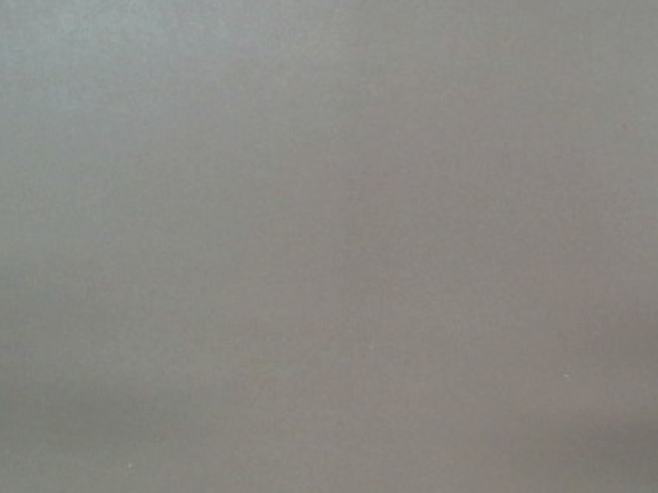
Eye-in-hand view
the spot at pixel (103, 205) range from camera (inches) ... 21
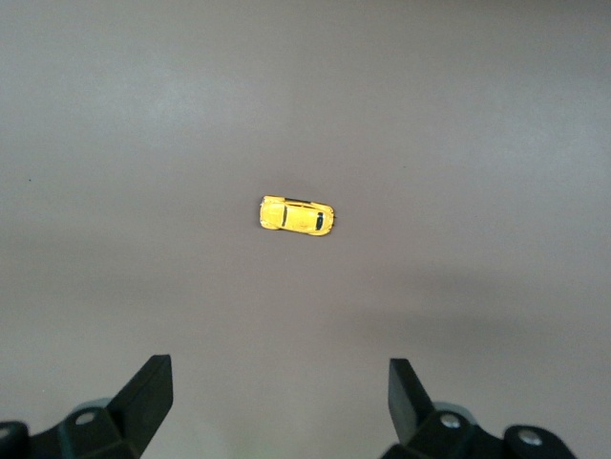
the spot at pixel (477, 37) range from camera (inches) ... 20
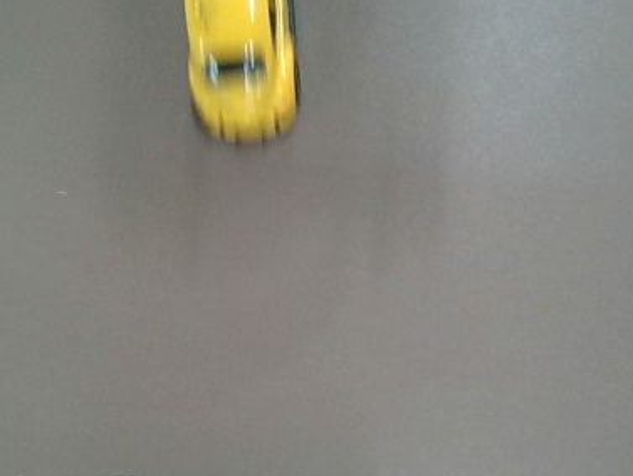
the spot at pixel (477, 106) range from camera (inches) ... 11
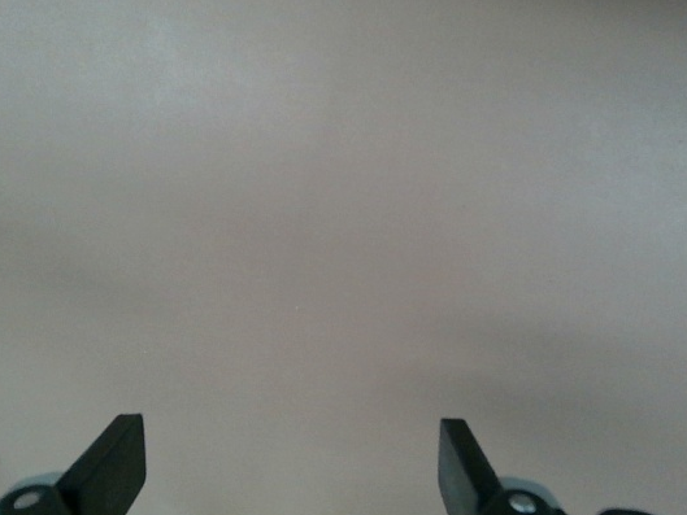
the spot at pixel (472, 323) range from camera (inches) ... 23
